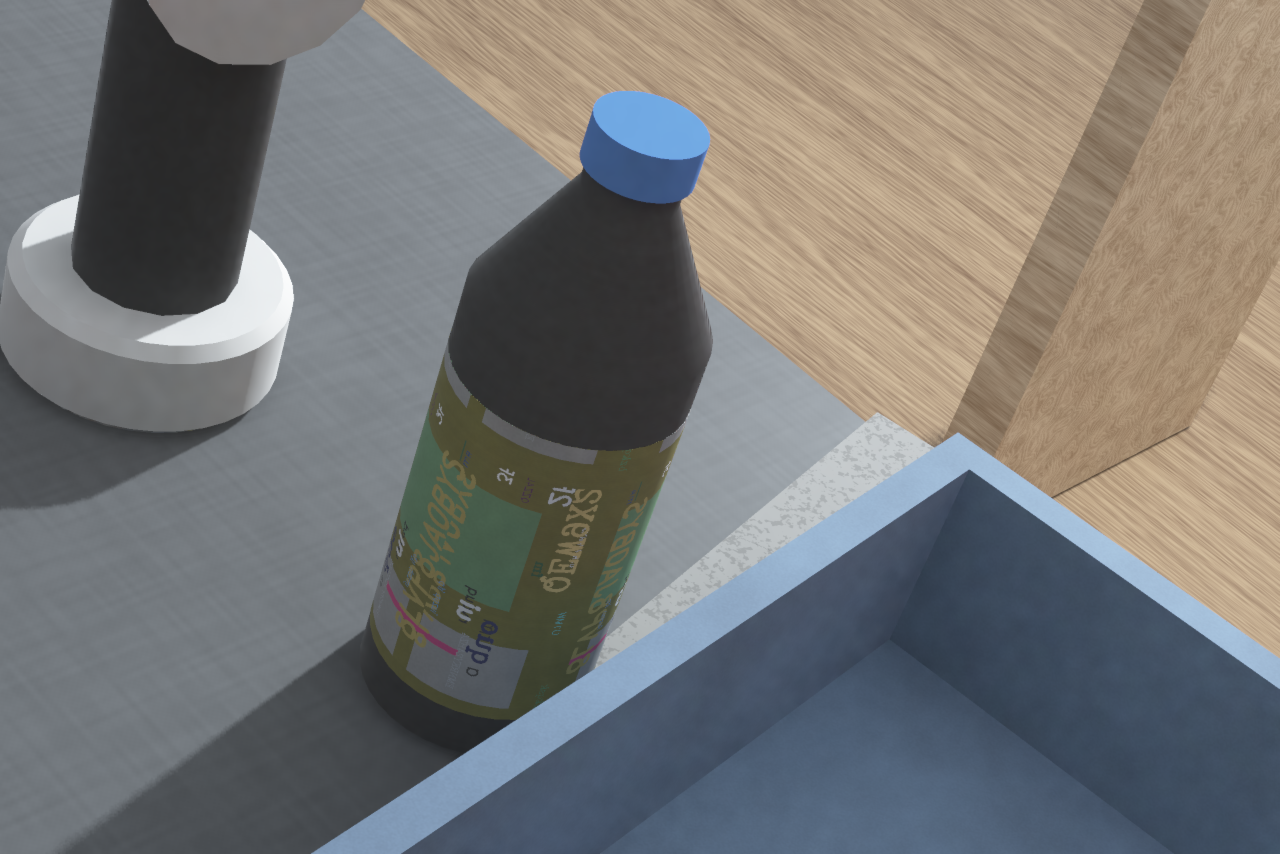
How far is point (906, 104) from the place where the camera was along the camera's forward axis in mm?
2681

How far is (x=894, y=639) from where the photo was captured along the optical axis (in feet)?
2.506

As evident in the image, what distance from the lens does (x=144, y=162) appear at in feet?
2.326

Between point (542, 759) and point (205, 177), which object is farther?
point (205, 177)

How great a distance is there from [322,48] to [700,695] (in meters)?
0.412

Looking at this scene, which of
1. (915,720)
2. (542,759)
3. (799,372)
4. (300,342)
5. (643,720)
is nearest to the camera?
(542,759)

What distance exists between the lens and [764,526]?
0.797 metres

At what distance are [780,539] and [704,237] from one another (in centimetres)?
157.0

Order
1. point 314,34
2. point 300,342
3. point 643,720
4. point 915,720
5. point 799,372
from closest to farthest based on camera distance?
point 643,720, point 314,34, point 915,720, point 300,342, point 799,372

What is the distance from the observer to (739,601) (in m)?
0.645

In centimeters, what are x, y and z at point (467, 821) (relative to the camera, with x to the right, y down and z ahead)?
(-4.0, 9.3, 56.5)

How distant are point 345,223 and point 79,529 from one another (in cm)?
20.1

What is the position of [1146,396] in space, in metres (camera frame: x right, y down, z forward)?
(0.458, -0.028, 2.177)

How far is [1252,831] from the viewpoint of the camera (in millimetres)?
704

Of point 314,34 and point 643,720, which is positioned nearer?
point 643,720

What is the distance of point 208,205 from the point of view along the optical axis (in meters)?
0.722

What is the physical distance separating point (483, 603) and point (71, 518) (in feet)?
0.474

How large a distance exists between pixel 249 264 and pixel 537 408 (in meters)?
0.202

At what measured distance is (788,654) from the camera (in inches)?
27.11

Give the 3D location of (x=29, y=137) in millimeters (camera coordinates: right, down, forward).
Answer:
(-218, -103, 858)

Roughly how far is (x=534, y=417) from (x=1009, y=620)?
19.6 cm

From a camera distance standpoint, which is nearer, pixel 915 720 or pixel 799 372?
pixel 915 720

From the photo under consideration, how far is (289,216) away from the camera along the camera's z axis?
0.865 m
